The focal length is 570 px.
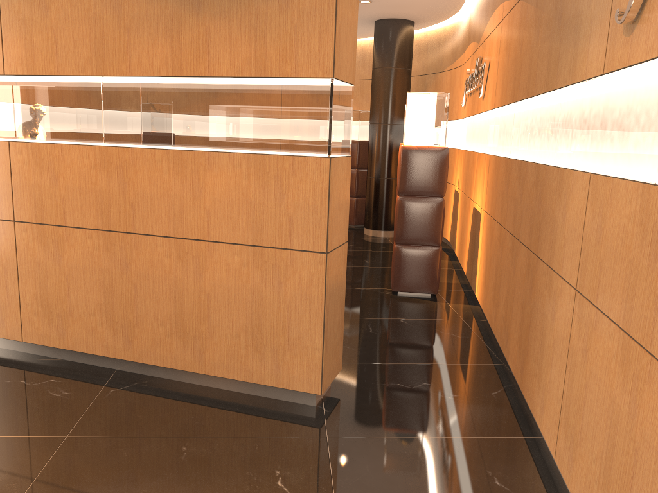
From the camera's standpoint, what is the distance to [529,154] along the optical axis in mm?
3616

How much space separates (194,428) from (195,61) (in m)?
1.99

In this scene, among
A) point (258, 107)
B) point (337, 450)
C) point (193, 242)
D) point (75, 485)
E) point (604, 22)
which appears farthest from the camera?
point (193, 242)

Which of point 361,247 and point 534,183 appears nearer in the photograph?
point 534,183

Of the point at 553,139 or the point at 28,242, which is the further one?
the point at 28,242

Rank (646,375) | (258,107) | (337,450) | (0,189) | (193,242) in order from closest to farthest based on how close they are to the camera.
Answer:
1. (646,375)
2. (337,450)
3. (258,107)
4. (193,242)
5. (0,189)

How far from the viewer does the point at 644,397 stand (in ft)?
5.88

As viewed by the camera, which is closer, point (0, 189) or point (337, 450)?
point (337, 450)

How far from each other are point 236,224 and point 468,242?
3635 mm

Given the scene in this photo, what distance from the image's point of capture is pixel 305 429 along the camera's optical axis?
3071 mm

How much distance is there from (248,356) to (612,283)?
2.04 m

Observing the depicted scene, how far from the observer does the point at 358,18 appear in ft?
28.1

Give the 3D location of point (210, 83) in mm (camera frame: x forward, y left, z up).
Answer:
(3137, 653, 900)

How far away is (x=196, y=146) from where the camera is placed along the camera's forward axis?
3.23 metres

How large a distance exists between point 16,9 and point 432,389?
11.3 feet

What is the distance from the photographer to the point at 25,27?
3.43 meters

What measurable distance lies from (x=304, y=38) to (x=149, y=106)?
101cm

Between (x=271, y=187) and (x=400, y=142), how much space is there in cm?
606

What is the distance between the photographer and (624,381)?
1.95m

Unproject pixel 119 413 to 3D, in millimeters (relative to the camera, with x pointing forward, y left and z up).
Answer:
(3173, 1168, -928)

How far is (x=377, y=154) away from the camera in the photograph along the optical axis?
8907 mm

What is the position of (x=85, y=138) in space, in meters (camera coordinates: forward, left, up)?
(3.45, 1.48, 0.66)

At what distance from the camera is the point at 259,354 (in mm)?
3329
